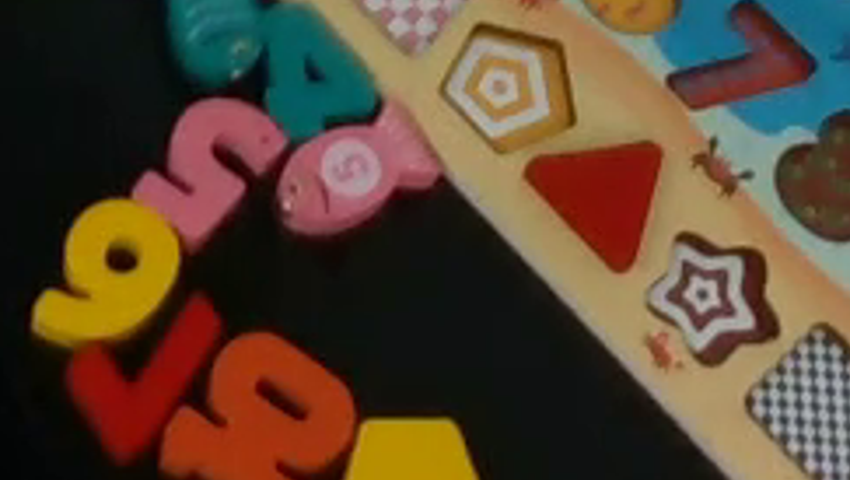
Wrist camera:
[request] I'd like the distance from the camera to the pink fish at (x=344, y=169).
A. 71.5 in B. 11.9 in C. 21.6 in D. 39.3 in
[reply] C.
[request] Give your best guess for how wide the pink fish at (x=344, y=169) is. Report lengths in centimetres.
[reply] 2.5 cm
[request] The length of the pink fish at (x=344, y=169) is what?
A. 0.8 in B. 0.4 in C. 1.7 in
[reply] C.
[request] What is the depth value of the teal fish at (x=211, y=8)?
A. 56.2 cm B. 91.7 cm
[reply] A.
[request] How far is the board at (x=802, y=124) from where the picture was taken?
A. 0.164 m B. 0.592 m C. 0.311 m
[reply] B.
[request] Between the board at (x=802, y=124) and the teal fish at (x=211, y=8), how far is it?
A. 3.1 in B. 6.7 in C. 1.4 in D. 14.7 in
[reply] B.
